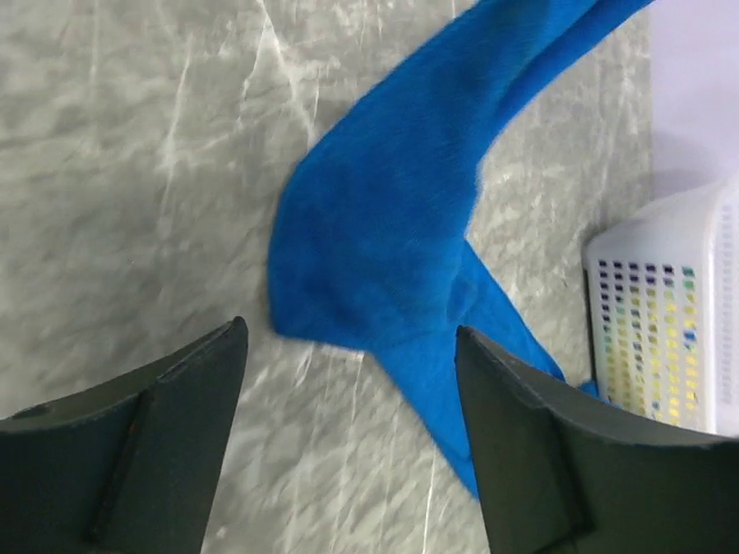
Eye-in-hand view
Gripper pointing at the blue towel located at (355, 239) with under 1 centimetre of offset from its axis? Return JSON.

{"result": false}

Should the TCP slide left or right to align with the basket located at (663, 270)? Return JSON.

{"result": "right"}

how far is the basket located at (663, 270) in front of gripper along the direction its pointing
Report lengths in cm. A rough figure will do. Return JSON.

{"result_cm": 15}

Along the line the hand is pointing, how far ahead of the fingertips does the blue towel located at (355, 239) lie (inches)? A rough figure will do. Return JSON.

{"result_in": 3}

